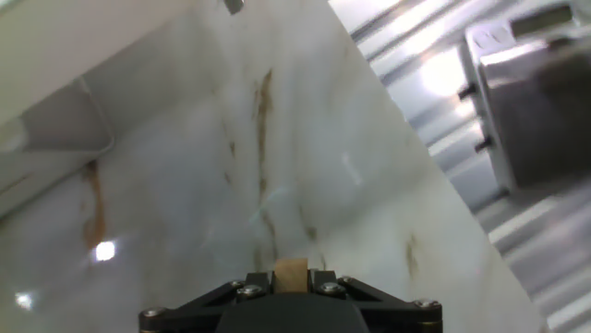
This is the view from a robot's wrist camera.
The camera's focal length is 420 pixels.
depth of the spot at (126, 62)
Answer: 0.32 m
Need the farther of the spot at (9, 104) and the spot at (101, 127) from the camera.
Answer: the spot at (101, 127)
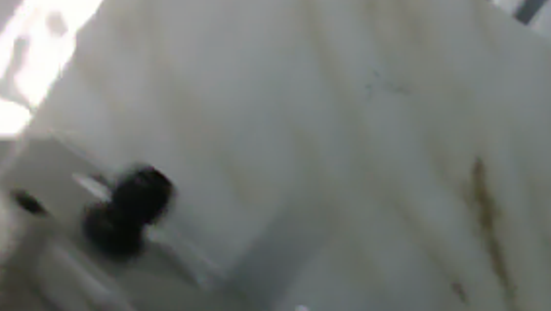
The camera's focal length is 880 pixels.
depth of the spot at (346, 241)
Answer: 0.43 m
